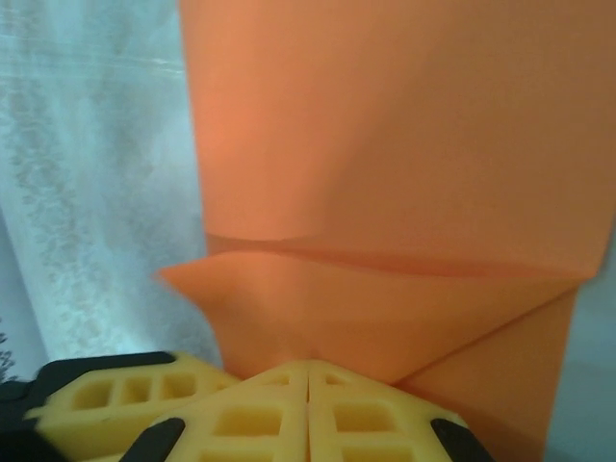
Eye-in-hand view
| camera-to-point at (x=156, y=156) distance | 0.134 m. |
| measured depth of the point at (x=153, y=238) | 0.153 m. |
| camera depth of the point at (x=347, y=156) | 0.076 m. |
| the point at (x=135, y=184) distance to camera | 0.153 m. |
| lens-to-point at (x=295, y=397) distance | 0.070 m. |
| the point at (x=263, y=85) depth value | 0.088 m. |
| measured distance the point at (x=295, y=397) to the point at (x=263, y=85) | 0.068 m. |
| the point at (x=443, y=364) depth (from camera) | 0.071 m. |
